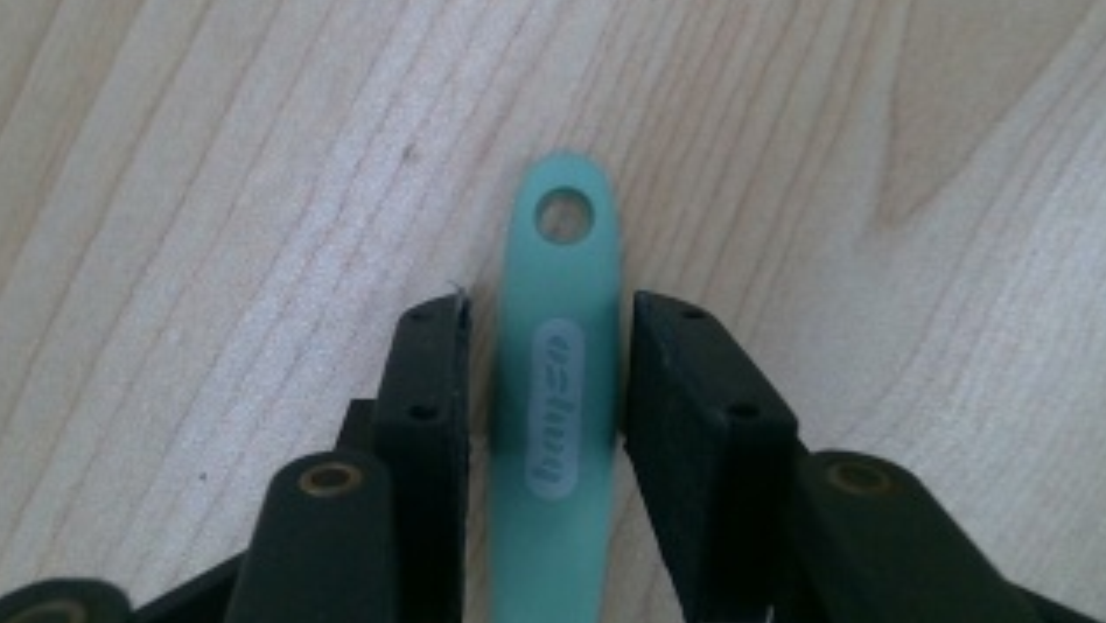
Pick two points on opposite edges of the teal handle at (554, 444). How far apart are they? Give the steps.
Real size ≈ 1.4 cm
Endpoints: (496, 442), (611, 447)
Apparent size = √((611 − 496)² + (447 − 442)²) = 115 px
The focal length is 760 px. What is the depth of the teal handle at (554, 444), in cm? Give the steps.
Depth = focal length × real size ÷ apparent size = 760 × 1.4 ÷ 115 = 9.3 cm
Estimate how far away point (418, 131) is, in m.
0.110
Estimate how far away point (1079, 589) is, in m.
0.112
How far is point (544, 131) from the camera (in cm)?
10.9
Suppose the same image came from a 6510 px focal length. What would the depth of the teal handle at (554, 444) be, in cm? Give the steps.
Depth = focal length × real size ÷ apparent size = 6510 × 1.4 ÷ 115 = 79.3 cm
